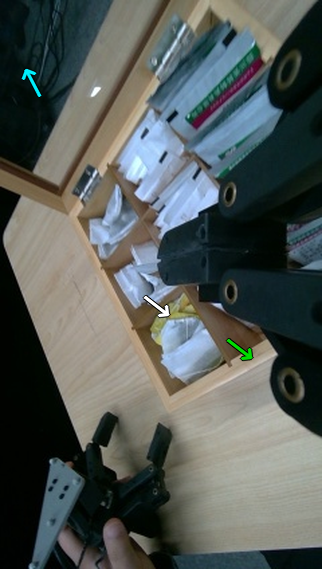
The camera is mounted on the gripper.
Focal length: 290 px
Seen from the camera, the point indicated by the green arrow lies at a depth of 197 mm.
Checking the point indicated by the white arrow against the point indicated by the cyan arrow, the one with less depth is the point indicated by the white arrow.
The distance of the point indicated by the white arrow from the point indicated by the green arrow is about 80 mm.
